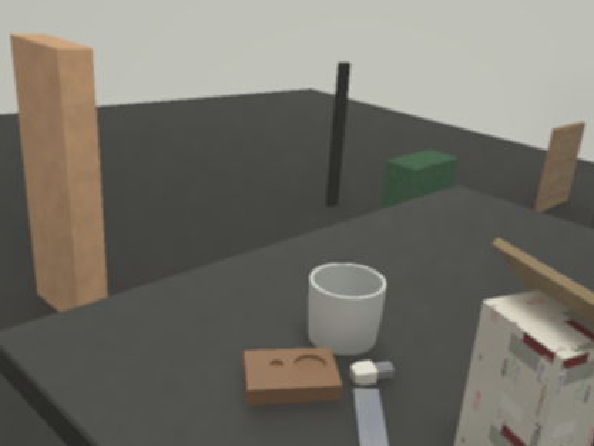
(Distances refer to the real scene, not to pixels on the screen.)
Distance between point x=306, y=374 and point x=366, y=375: 4.7 cm
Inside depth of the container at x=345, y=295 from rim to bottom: 5.2 cm
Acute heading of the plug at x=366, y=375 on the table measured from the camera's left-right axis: 17°
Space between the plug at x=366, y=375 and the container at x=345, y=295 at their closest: 2.4 cm
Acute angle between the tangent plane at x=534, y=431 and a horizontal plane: 90°
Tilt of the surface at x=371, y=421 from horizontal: 0°
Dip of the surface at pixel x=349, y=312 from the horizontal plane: 89°
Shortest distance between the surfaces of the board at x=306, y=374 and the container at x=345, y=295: 1.1 cm
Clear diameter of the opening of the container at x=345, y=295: 6.0 cm
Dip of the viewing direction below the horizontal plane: 22°
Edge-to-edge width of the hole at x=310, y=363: 2.5 cm
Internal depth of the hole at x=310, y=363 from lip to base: 0.4 cm
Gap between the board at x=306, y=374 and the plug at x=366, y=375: 1.3 cm
